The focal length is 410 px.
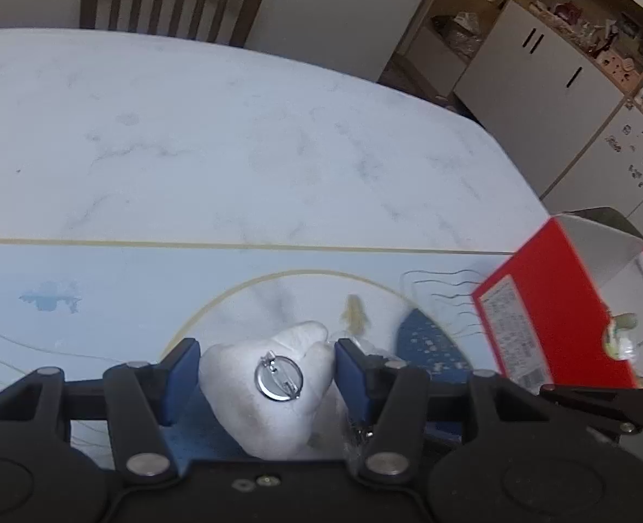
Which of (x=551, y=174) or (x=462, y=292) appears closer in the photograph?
(x=462, y=292)

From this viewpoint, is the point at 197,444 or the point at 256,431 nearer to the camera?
the point at 256,431

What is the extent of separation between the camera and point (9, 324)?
0.560ft

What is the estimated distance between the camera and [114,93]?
31.0cm

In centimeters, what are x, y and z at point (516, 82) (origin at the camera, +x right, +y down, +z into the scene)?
(118.3, -102.8, 203.8)

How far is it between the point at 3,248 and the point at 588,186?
222.0cm

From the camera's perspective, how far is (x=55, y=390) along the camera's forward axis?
7.4 centimetres

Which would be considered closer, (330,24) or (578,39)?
(330,24)

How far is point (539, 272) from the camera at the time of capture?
28.0 centimetres

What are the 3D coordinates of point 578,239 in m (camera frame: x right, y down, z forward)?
(0.241, -0.018, 0.323)

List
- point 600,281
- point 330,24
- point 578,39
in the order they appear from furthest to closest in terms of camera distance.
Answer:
point 578,39 → point 330,24 → point 600,281

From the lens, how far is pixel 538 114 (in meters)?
1.940

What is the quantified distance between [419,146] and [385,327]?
27.3cm

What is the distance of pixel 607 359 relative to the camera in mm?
220

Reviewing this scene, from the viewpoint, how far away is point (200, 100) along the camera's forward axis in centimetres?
35.0

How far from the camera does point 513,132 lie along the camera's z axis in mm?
2116

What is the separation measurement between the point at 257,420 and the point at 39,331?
138 mm

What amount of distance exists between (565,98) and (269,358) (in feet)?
7.533

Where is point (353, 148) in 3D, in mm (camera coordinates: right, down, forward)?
(34, -114, 403)

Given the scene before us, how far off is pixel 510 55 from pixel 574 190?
0.908m

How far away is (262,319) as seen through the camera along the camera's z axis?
0.246m

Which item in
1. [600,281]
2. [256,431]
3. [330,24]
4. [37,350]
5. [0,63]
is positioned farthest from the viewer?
[330,24]

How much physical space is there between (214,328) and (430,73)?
2.932 m
